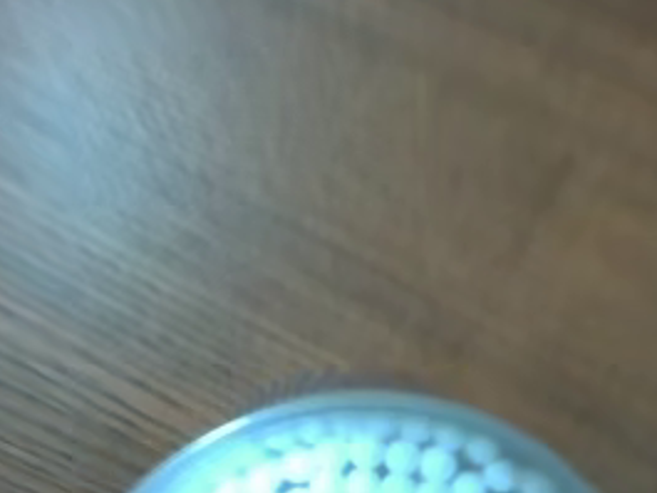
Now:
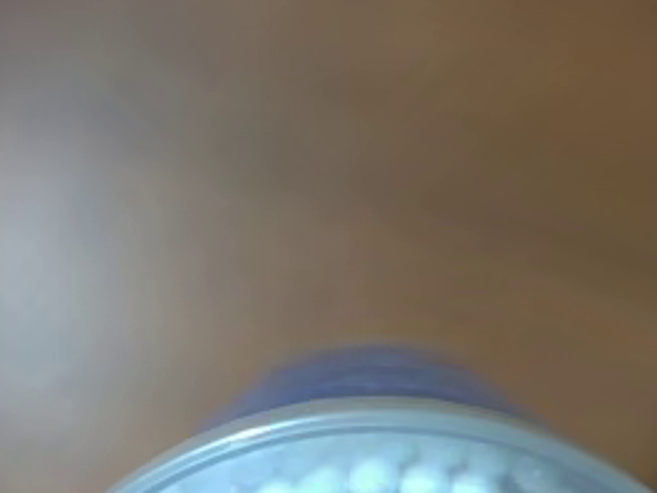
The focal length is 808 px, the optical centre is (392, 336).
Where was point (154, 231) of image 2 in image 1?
[360, 34]
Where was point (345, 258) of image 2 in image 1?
[631, 121]
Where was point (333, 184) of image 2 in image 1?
[630, 4]
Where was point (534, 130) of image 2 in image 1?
out of view
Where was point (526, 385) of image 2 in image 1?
out of view
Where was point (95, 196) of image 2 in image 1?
out of view
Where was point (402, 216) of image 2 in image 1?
out of view
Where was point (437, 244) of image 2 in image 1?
out of view
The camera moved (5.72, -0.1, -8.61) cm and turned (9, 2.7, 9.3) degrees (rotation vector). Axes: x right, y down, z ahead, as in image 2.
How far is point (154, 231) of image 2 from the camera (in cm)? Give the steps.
Match in image 1: (360, 34)
Lens distortion: small
With the camera's turn undone = (360, 34) rotated by (-9, -2.7, -9.3) degrees = (288, 182)
Parallax in x = 288 - 154 = 134 px
Pixels from centre = 288 - 392 = -104 px
Depth = (focal length * move right - pixels from centre * move ahead) / parallax = (808 * 5.72 - (-104) * (-8.61)) / 134 = (4621.76 - 895.44) / 134 = 3726.32 / 134 = 27.8 cm
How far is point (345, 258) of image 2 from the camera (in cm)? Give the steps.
Match in image 1: (631, 121)
Lens distortion: small
With the camera's turn undone = (631, 121) rotated by (-9, -2.7, -9.3) degrees = (557, 223)
Parallax in x = 557 - 345 = 212 px
Pixels from centre = 557 - 392 = 165 px
Depth = (focal length * move right - pixels from centre * move ahead) / parallax = (808 * 5.72 - 165 * (-8.61)) / 212 = (4621.76 - (-1420.65)) / 212 = 6042.41 / 212 = 28.5 cm
